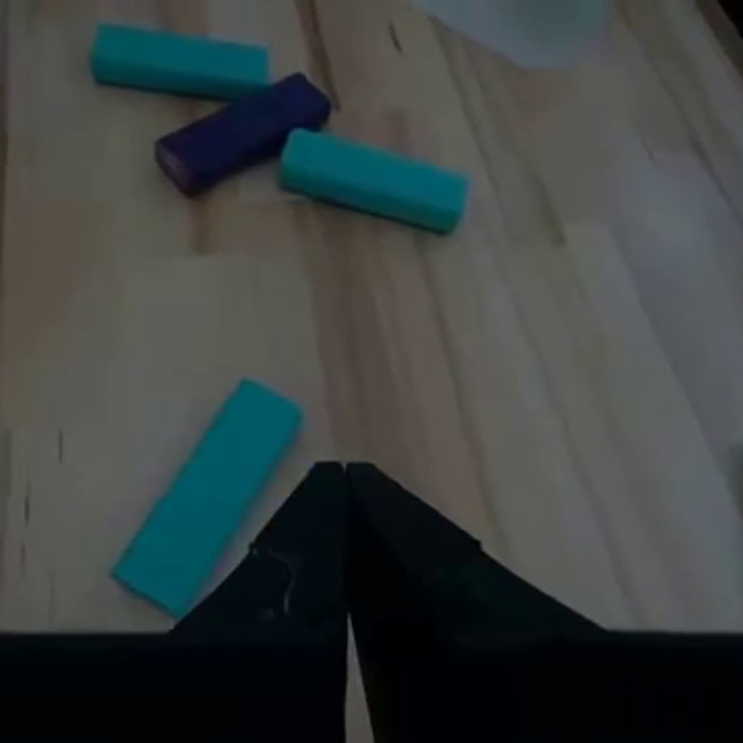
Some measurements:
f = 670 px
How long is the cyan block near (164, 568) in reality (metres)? 0.075
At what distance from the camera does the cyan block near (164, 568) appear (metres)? 0.196
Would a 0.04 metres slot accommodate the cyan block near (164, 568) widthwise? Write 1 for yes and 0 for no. 1
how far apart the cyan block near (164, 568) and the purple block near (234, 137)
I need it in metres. 0.172
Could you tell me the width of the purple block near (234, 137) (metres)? 0.027
